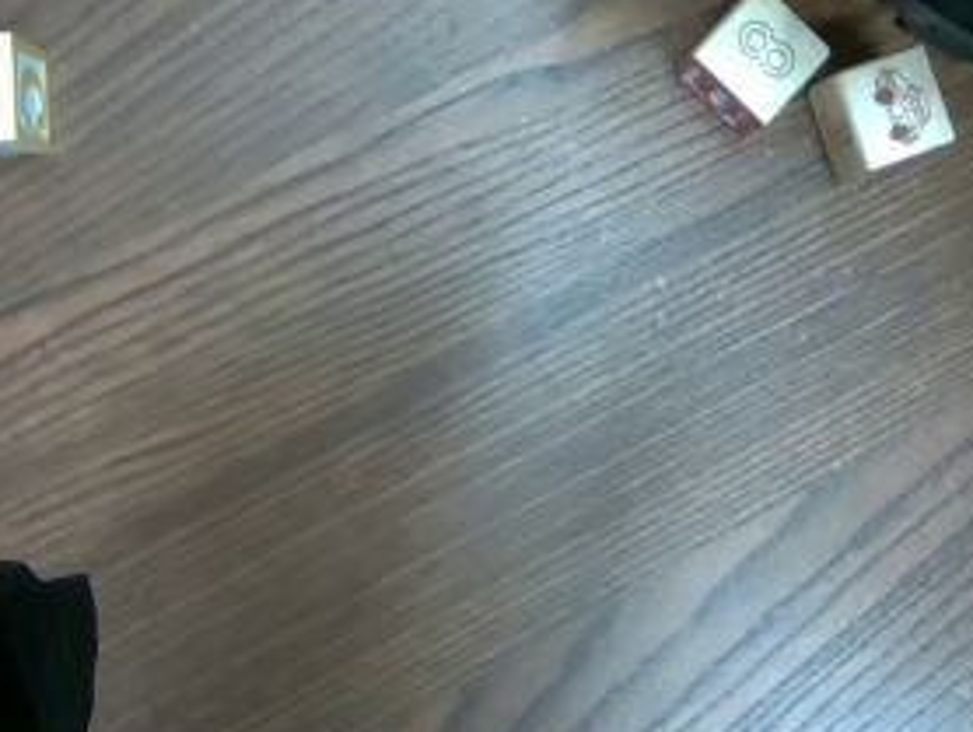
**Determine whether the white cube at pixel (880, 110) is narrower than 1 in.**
no

